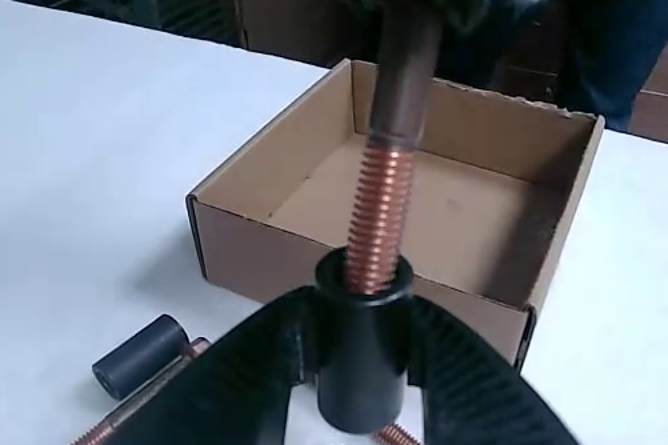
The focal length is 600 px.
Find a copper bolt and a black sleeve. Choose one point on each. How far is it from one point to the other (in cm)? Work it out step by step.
Copper bolt: at (383, 213), depth ≈ 11.7 cm
Black sleeve: at (362, 369), depth ≈ 12.8 cm
Gap across the image ≈ 3.4 cm
Depth gap = 12.8 - 11.7 = 1.1 cm
Straight-line distance = √(gap across the image² + depth gap²) = √(3.4² + 1.1²) = 3.6 cm
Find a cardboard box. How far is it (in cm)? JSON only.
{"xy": [263, 260], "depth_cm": 27.2}
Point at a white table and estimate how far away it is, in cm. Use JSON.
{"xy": [63, 127], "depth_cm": 39.6}
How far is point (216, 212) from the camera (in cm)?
26.7
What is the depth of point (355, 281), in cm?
12.3
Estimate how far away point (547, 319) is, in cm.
28.6
